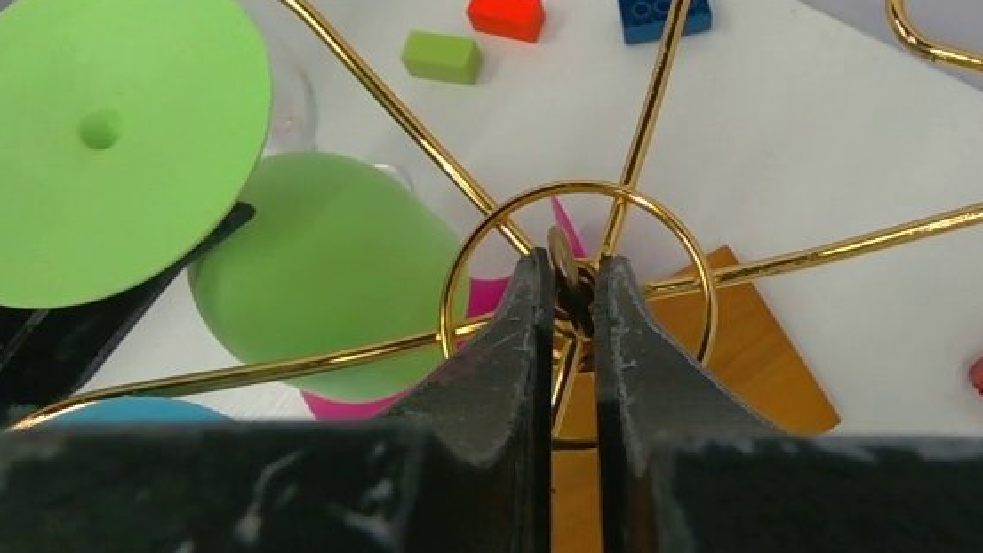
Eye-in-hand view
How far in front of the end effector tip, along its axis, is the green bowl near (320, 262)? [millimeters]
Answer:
39
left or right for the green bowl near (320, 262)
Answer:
left
